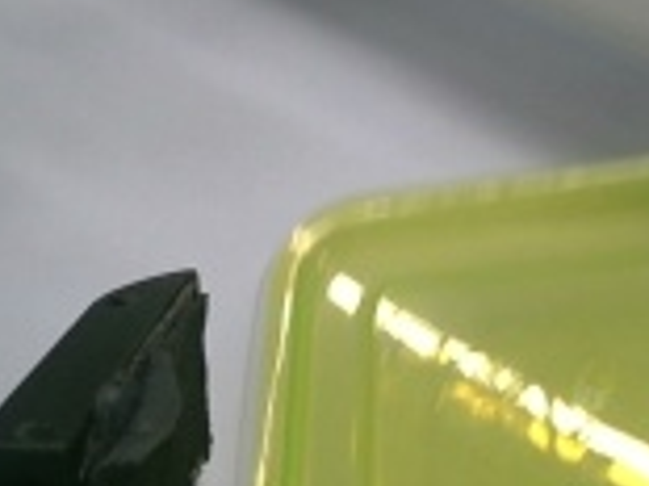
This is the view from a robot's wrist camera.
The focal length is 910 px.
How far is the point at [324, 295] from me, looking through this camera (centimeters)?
22.3 cm.
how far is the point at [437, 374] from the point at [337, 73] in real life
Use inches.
6.2 in.
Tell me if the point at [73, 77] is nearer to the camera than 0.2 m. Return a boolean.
False
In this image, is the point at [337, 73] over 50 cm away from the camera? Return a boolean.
False
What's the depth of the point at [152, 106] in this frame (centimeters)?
35.2 cm.
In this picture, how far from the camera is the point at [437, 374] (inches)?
8.2 in.
